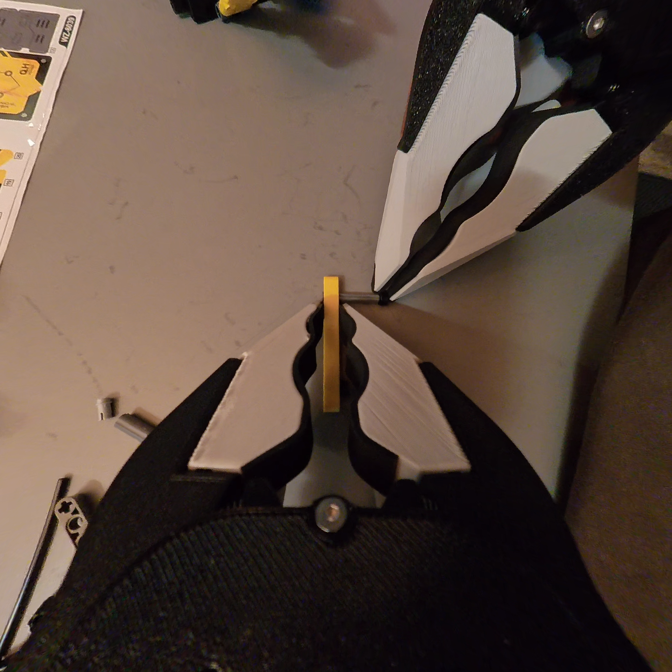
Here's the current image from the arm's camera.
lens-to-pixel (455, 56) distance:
0.093 metres
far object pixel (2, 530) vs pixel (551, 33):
pixel (2, 530)
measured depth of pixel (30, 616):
0.115 metres
